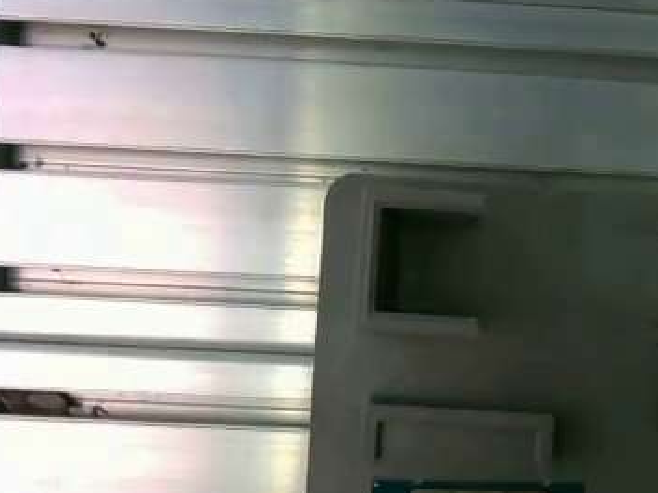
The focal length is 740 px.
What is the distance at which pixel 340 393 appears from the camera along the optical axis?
0.759ft

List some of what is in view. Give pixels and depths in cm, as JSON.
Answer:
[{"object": "grey-brown tray", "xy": [620, 397], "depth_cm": 22.2}]

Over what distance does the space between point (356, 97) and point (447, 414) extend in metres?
0.106

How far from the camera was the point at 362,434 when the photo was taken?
0.223 m

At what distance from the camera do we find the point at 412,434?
0.714 ft

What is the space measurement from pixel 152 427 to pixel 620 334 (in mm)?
154

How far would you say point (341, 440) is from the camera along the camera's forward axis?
0.230 meters

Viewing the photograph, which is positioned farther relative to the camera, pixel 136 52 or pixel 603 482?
pixel 136 52

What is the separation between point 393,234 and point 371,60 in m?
0.061

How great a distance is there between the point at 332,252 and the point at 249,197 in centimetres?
3.4

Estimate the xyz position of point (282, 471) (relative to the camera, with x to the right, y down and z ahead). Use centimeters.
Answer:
(-1.5, 7.3, 23.8)

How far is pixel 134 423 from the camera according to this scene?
0.245 meters

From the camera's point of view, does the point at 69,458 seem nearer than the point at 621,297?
No

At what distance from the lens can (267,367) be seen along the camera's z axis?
0.241 meters

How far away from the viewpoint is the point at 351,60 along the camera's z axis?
24.5 centimetres

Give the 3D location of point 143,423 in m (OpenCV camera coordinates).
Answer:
(-0.060, 0.058, 0.245)

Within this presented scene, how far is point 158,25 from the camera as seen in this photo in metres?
0.252
